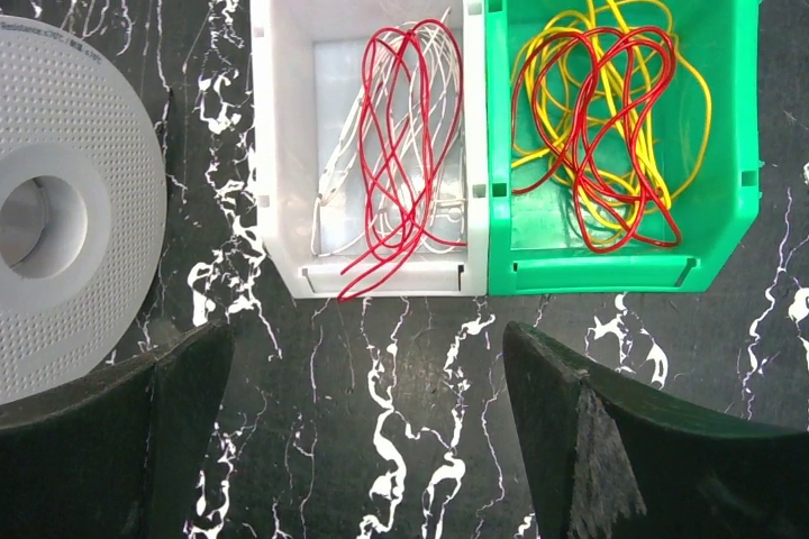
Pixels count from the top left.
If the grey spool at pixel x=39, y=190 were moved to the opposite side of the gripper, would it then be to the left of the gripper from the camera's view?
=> no
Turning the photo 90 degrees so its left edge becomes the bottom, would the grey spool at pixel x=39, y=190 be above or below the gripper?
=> below
